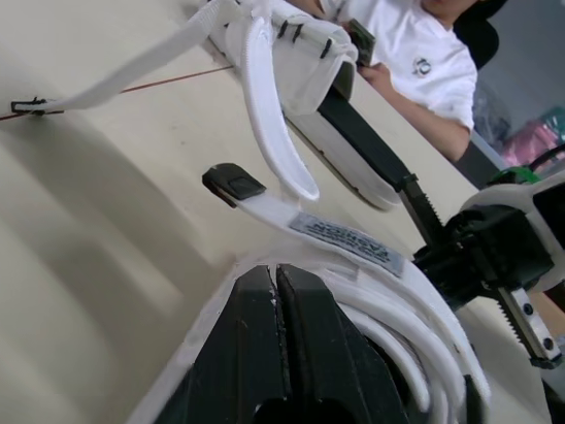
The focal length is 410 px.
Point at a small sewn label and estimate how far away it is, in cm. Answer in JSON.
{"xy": [340, 236], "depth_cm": 12.6}
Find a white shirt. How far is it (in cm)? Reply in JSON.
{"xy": [429, 62], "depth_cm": 104.5}
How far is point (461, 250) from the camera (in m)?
0.210
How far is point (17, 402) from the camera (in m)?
0.111
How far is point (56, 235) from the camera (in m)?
0.151
